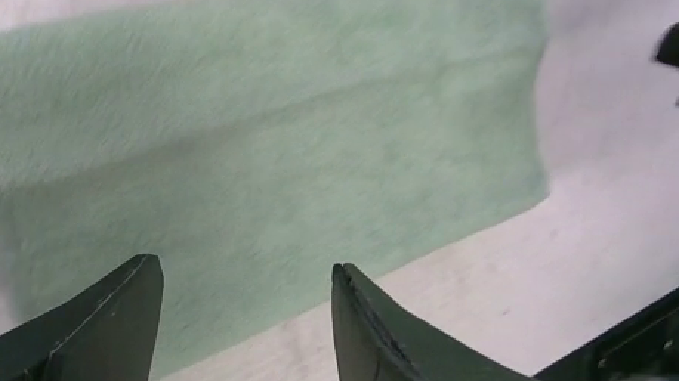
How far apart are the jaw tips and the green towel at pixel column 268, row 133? about 10.0 cm
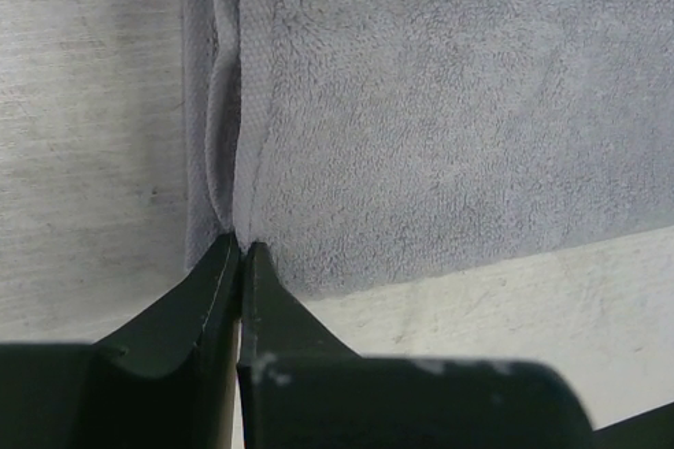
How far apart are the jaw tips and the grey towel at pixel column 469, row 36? about 8.8 cm
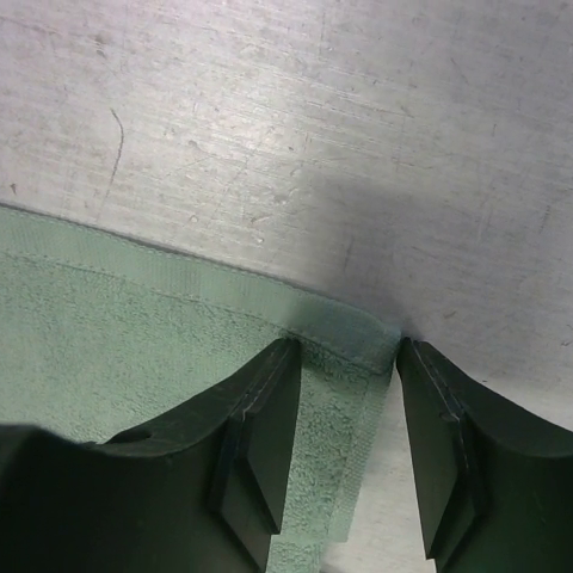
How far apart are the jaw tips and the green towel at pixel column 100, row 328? about 8.4 cm
